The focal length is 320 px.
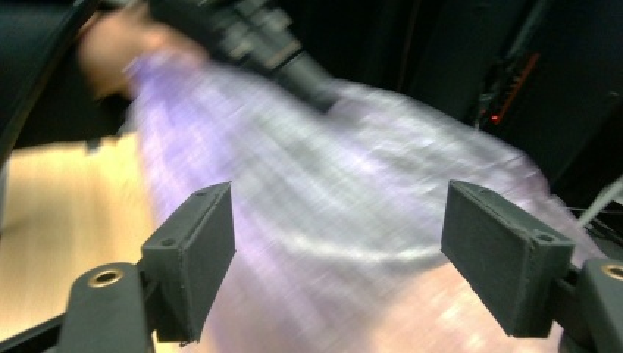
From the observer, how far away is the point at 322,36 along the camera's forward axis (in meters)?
1.44

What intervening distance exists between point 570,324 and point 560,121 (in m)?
1.87

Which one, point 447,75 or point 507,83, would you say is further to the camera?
point 507,83

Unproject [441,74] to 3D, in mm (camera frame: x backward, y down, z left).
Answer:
(-1577, -506, -647)

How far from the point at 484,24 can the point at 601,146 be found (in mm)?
782

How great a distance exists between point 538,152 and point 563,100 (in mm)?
266

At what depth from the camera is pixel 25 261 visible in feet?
1.06

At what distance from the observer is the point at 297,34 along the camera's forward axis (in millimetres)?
1406

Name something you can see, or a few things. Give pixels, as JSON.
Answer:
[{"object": "bag", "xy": [331, 221]}]

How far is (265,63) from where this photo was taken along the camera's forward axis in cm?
20.2

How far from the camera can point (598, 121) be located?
133.3 cm

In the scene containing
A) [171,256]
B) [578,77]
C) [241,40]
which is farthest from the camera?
[578,77]

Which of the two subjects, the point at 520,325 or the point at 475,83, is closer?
the point at 520,325

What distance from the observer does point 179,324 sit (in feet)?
0.24

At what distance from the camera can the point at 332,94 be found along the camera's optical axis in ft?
0.69

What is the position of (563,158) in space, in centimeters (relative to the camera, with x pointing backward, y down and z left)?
(-147.8, -8.5, -117.8)

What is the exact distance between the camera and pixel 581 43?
1.48m

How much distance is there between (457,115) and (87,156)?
1.57 metres
